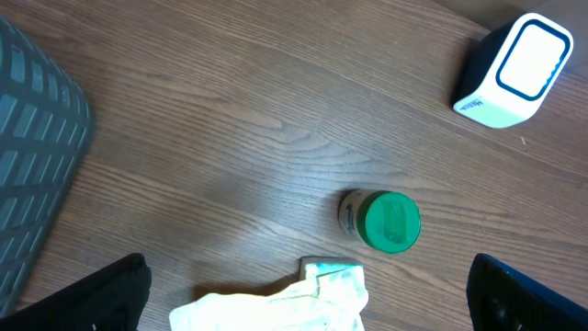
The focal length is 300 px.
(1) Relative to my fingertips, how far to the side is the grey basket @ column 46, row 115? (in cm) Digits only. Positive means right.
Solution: -18.8
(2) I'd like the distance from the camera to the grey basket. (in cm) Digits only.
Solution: 22.3
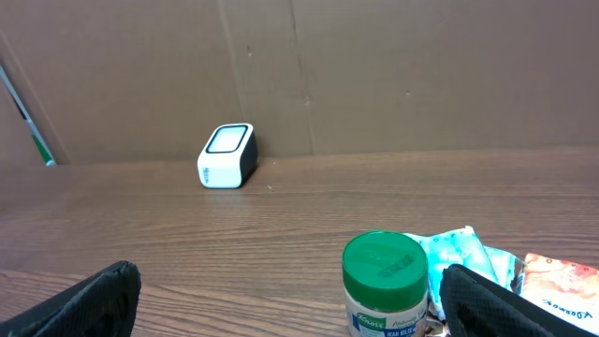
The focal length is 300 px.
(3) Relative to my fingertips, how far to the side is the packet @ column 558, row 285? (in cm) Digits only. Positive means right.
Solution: 22.1
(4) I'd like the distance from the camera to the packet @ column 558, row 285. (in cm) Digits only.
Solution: 25.5
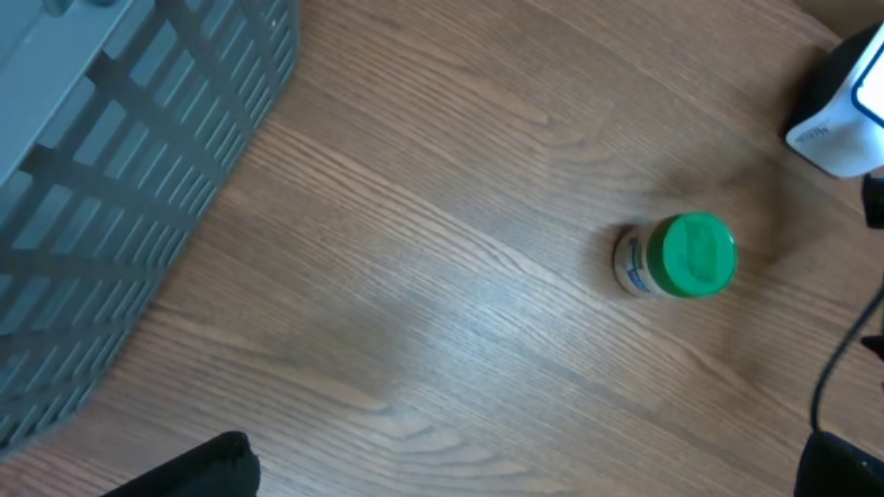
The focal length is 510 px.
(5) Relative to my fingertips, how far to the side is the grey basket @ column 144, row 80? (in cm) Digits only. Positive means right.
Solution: -13.6
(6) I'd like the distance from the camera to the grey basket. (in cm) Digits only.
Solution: 19.2
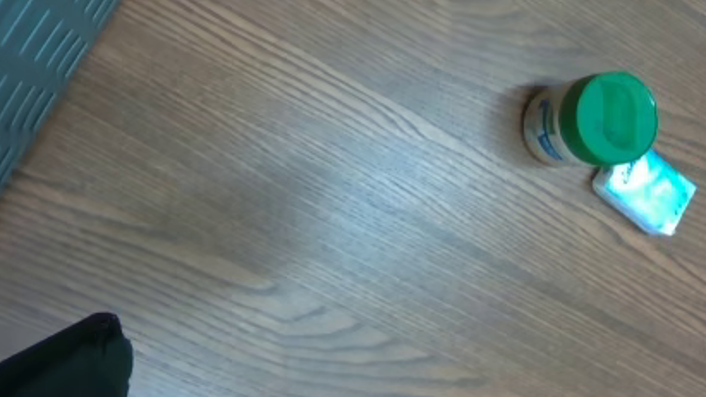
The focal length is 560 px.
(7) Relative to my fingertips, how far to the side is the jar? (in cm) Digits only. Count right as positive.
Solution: 13.0
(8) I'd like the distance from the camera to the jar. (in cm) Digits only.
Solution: 37.9
